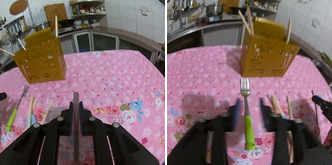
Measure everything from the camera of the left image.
Q: Estimate depth: the loose chopsticks seen at column 48, row 110. Report lengths in centimeters. Leave out the unit.
A: 17.0
Q: The table seen at column 113, row 78 is it farther from camera than the thin metal utensil handle seen at column 76, row 114?
A: Yes
Q: is the spot at pixel column 11, row 92 further away than 12 centimetres from cam
A: Yes
